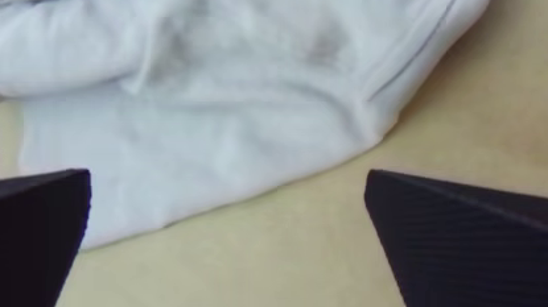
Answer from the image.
Prompt: What's the distance to the rumpled shirt at (250, 16) from the camera position? A rough figure will do.
Response: 16 cm

Prompt: What is the distance between the camera and the point at (107, 78)? A rough figure will do.
Response: 19 cm

Prompt: The point at (70, 27) and the point at (50, 256): which of them is farther from the lens?
Response: the point at (70, 27)

Prompt: Please compute the straight-line distance between the point at (201, 203) and the rumpled shirt at (250, 16). A rough figure will do.
Response: 8 cm

Prompt: Quick one: depth of the point at (140, 270)? A rough figure will do.
Response: 20 cm

Prompt: Report the depth value at the point at (415, 231). A rough figure will do.
Response: 9 cm

Prompt: Is the point at (201, 203) at less than 40 cm from the camera?
Response: yep

